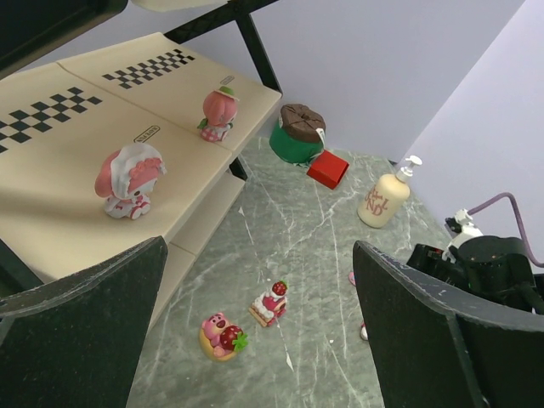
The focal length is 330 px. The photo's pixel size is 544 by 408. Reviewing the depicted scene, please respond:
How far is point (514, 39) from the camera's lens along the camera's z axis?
32.71 inches

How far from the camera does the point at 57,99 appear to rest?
13.89 inches

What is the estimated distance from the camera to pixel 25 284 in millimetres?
188

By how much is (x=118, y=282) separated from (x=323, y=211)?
69.6 cm

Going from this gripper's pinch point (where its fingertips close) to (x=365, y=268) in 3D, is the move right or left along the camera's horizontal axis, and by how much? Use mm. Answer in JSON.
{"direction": "right", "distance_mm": 42}

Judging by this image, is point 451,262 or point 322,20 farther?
point 322,20

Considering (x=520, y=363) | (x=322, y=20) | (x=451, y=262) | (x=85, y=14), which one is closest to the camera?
(x=520, y=363)

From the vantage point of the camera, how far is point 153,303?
13.7 centimetres

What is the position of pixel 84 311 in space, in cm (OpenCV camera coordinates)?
(-4.9, 2.8, 8.7)

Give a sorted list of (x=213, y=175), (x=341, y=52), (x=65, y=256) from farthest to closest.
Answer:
(x=341, y=52) → (x=213, y=175) → (x=65, y=256)

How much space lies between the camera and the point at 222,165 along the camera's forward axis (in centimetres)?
37.1

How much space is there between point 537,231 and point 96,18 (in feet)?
3.128

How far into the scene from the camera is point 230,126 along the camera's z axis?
0.396 meters

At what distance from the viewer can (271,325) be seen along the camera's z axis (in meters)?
0.518

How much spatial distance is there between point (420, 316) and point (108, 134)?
0.345m

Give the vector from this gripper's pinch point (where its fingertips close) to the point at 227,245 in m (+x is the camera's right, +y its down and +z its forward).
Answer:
(-0.072, 0.053, 0.452)

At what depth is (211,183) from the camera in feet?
1.145

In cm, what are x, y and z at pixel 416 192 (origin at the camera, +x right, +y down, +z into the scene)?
(47.3, -4.5, 108.0)

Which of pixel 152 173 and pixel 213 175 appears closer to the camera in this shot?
pixel 152 173

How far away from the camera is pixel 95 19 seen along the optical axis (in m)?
0.100

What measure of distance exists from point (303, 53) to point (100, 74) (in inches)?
20.19

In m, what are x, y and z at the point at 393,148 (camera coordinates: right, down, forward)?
(0.406, -0.192, 1.100)

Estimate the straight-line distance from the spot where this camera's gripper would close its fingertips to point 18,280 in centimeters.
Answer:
14.2

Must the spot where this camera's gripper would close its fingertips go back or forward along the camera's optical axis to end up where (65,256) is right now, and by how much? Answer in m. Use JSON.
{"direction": "forward", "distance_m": 0.082}

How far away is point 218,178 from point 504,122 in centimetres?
82.9

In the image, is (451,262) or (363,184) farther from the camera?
(363,184)

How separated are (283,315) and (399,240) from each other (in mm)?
415
